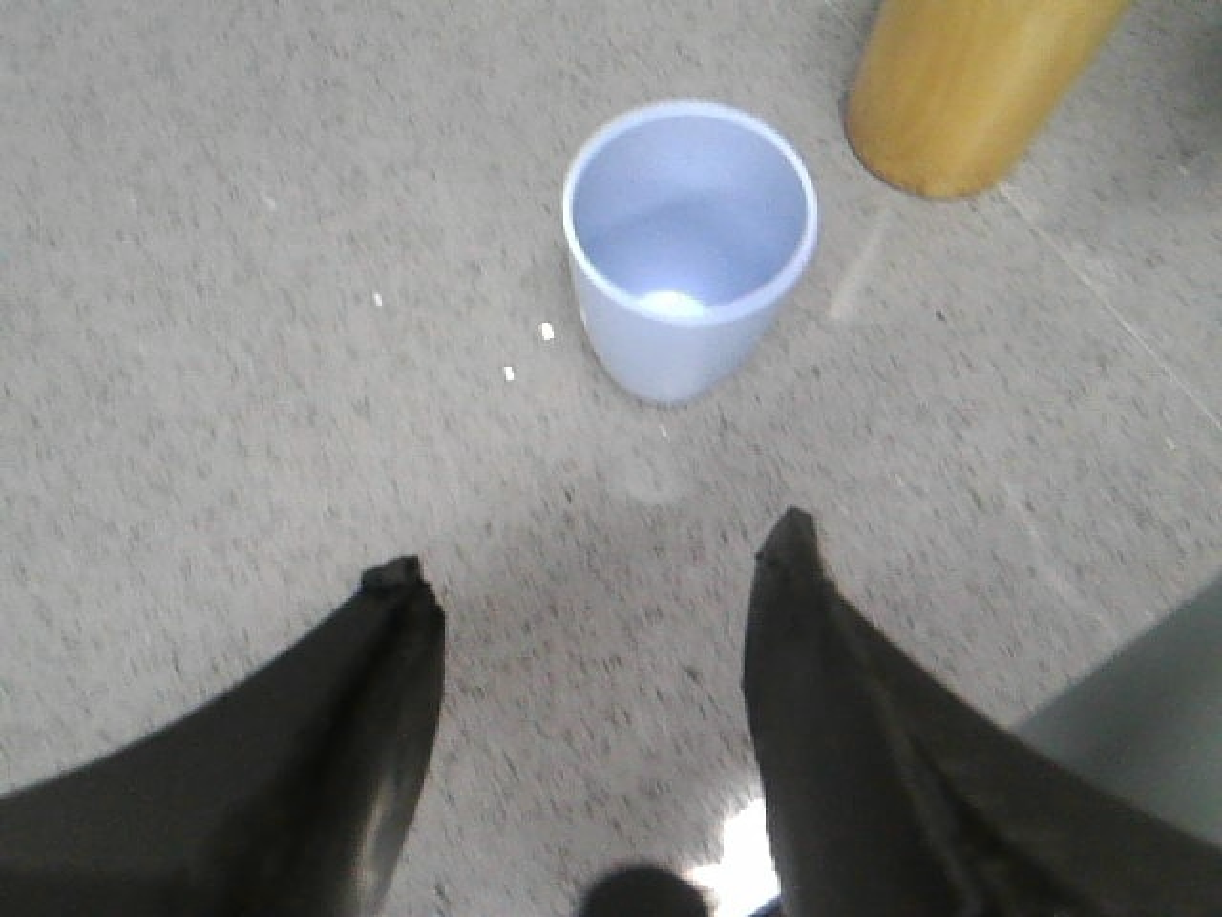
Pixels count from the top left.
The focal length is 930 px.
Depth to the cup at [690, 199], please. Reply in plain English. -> It's about 33.7 centimetres away.
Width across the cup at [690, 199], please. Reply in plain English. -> Just about 7.5 centimetres.
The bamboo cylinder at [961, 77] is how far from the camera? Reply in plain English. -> Maybe 34.9 centimetres.
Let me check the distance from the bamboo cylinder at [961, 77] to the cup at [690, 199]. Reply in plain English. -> Looks like 11.2 centimetres.
